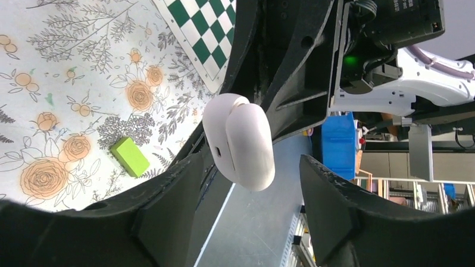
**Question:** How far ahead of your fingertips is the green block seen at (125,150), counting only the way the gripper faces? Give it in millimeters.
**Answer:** 100 millimeters more.

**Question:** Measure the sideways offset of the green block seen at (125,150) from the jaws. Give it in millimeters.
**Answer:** 158 millimeters left, more or less.

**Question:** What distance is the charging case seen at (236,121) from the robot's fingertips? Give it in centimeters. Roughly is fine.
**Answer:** 3 centimeters in a straight line.

